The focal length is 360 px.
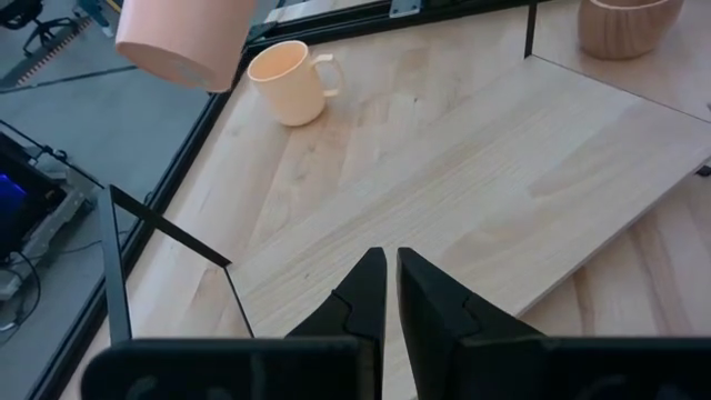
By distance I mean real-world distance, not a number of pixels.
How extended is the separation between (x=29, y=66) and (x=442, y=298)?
5391mm

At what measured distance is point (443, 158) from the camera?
0.35m

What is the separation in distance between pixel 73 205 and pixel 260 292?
2.25 m

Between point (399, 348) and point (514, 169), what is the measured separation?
18.4cm

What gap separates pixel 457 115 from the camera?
38.0 cm

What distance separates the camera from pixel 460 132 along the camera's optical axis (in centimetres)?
36.3

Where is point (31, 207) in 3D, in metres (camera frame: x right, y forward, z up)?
(-1.726, 1.879, -0.020)

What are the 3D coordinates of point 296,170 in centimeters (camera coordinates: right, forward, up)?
(-8.1, 46.7, 4.3)

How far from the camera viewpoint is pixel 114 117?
264.5 centimetres

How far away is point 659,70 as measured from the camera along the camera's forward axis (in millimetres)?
393

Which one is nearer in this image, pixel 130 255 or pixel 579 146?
pixel 579 146

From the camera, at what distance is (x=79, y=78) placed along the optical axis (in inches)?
132.60

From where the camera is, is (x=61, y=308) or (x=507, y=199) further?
(x=61, y=308)

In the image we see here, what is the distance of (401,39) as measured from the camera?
583 mm

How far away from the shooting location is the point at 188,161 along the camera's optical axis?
0.54 m

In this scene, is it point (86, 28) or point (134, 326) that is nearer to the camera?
point (134, 326)

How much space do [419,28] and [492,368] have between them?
2.063 ft
